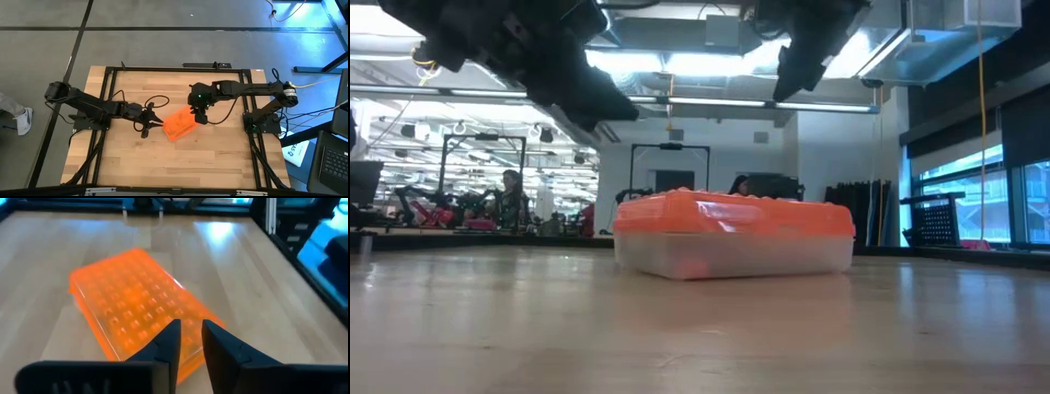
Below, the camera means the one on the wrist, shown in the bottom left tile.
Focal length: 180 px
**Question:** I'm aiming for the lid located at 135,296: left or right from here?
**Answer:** Left.

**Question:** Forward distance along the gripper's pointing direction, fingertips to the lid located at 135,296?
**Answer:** 4.7in.

